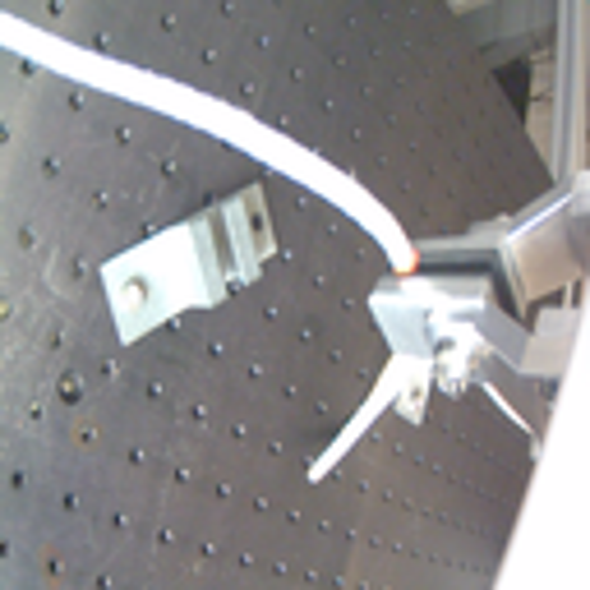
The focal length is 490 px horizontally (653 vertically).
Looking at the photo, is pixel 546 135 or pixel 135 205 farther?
pixel 546 135

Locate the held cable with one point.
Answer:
(255, 140)

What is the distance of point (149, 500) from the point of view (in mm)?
226

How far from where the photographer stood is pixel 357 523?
1.008ft

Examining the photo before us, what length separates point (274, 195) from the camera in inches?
10.48

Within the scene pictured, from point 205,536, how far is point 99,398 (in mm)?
80

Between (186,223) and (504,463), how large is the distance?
343 millimetres

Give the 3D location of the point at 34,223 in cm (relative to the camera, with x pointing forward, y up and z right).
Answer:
(19.3, 2.5, -11.2)

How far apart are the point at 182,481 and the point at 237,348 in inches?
2.33

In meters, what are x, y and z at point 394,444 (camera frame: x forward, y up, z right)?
(0.326, -0.075, 0.070)

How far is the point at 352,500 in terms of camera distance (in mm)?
304

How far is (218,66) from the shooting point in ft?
0.803

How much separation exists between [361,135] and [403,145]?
0.040 meters

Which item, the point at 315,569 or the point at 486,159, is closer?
the point at 315,569

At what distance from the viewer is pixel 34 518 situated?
193mm

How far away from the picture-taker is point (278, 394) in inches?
10.61

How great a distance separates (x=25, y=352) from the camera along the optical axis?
0.192 meters

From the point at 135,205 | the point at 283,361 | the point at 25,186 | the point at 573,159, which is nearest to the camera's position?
the point at 25,186

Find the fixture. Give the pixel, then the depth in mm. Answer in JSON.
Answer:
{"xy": [186, 255], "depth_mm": 216}
